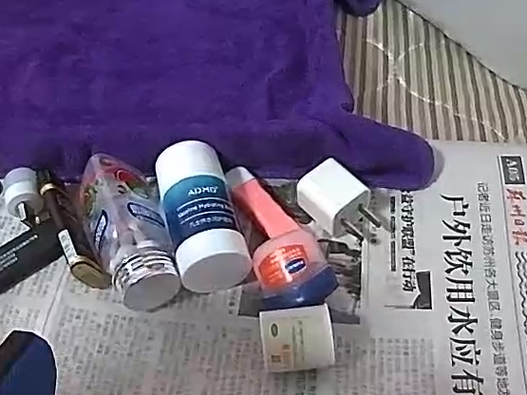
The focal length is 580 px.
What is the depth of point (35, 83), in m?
0.386
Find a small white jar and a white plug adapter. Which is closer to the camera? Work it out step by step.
Small white jar: pixel (295, 337), depth ≈ 24.5 cm
White plug adapter: pixel (336, 199), depth ≈ 29.7 cm
Compare the depths: 24.5 < 29.7
Closer: small white jar
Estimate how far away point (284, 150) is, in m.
0.318
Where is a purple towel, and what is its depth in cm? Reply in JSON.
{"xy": [122, 57], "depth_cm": 40.3}
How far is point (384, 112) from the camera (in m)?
0.376
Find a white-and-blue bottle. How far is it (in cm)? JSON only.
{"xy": [203, 218], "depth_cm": 27.7}
